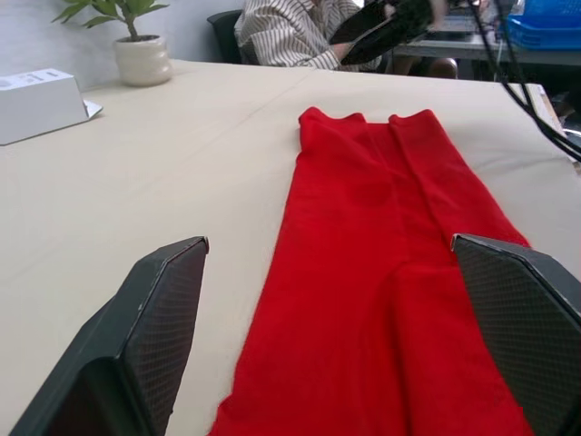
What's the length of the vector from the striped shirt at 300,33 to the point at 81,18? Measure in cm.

~51.7 centimeters

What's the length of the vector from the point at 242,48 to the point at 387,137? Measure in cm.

~68.1 centimeters

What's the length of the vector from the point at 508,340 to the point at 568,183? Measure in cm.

~33.5 centimeters

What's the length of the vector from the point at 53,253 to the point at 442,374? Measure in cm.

~27.7 centimeters

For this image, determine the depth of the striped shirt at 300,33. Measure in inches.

The camera is 36.3 inches from the striped shirt at 300,33.

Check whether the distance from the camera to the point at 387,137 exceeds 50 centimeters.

No

